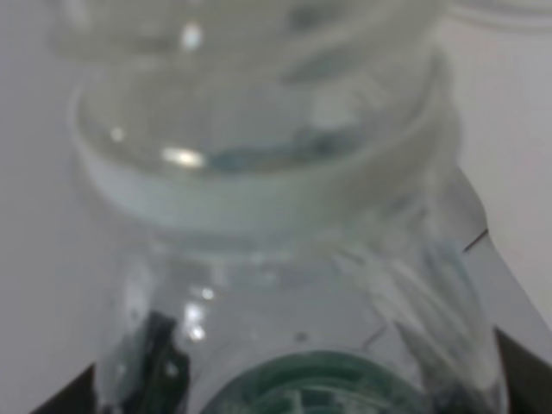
Would the spot at pixel (55, 351) be more than 6 inches from the camera in this shot?
Options: No | Yes
Yes
How far back is the spot at pixel (549, 323) relative to the spot at pixel (42, 366), as seen by the camera?
Options: 4.2 inches | 2.3 inches
4.2 inches
Estimate the true distance between the spot at pixel (13, 307) and the spot at pixel (42, 366).
Options: 0.8 inches | 1.3 inches
1.3 inches
